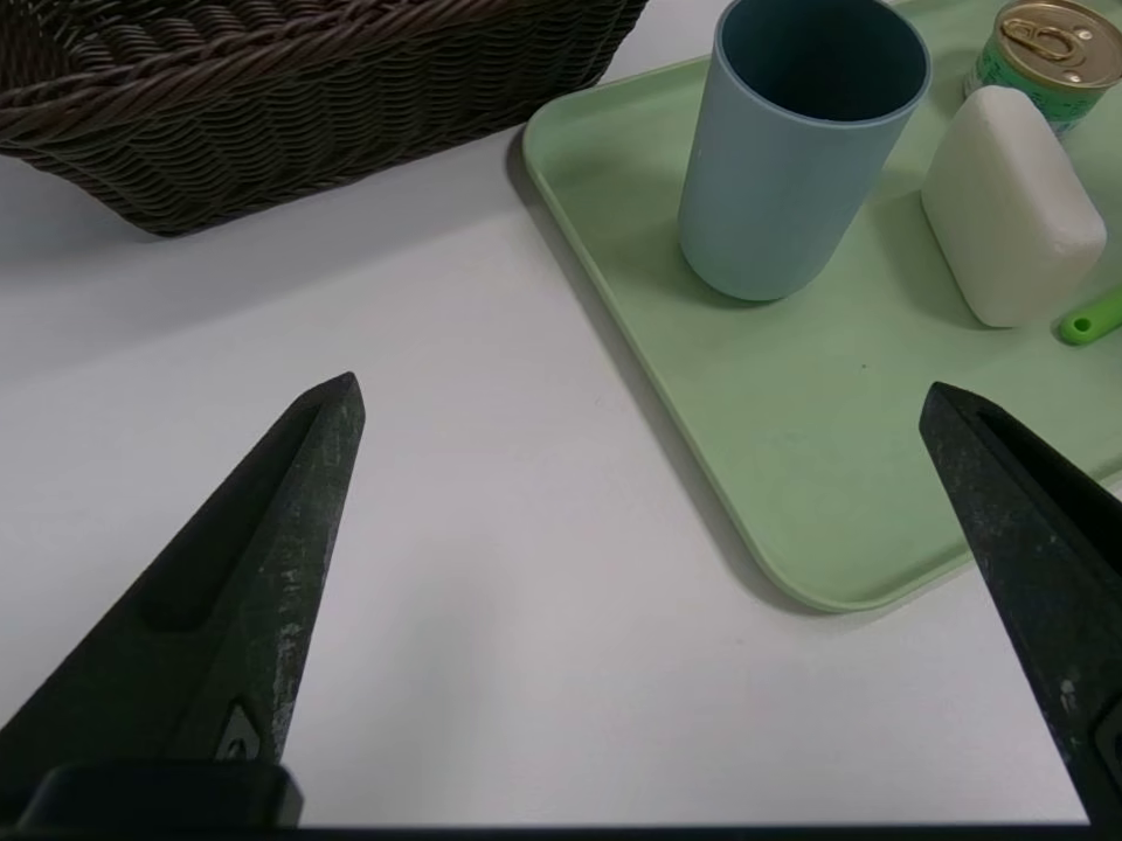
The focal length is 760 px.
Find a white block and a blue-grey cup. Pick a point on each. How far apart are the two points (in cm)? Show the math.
White block: at (1016, 220), depth ~ 28.4 cm
Blue-grey cup: at (818, 77), depth ~ 28.3 cm
Gap in the image plane ~ 9.3 cm
Depth gap = 28.4 - 28.3 = 0.1 cm
Straight-line distance = sqrt(gap in the image plane**2 + depth gap**2) = sqrt(9.3**2 + 0.1**2) = 9.3 cm
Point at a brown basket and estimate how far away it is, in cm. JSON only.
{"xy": [205, 106], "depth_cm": 25.1}
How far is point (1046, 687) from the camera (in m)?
0.091
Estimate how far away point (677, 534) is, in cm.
27.8
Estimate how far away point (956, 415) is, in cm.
11.4
